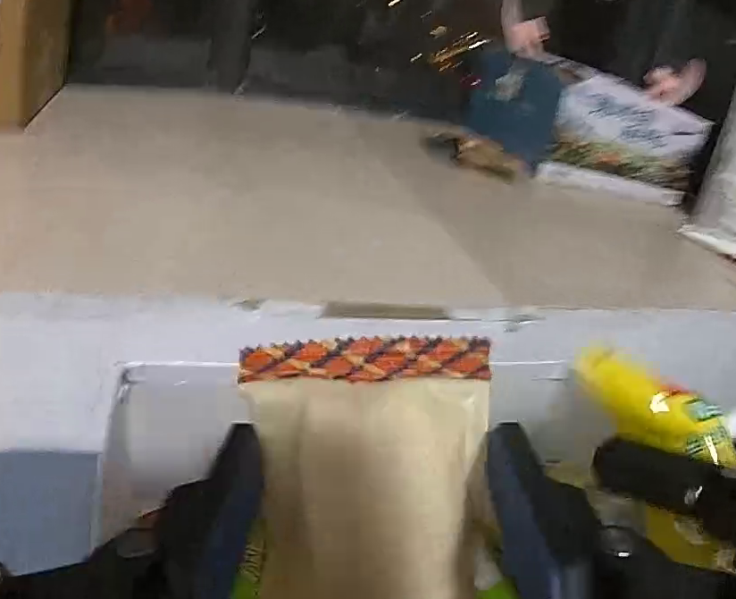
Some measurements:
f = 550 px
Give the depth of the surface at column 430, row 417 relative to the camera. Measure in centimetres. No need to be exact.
12 cm.
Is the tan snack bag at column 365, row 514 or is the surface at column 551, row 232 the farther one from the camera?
The surface at column 551, row 232.
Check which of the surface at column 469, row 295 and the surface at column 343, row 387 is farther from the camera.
The surface at column 469, row 295.
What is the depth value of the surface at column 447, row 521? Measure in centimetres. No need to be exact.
12 cm.
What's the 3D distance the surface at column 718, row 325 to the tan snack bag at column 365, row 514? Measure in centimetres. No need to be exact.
52 cm.
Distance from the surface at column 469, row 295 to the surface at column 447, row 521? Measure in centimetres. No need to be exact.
28 cm.
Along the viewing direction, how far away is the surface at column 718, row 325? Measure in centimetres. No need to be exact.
49 cm.
